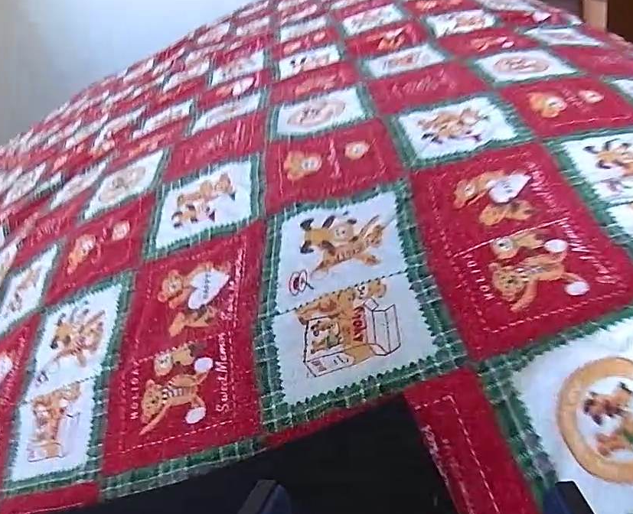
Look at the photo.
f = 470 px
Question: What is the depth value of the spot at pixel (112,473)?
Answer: 0.210 metres.

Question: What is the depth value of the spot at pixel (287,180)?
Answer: 0.343 metres.

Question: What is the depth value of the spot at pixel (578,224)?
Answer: 0.227 metres.

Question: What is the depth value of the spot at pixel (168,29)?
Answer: 1.866 metres.

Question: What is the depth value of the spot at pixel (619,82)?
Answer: 0.342 metres.

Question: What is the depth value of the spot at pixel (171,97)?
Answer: 0.638 metres.

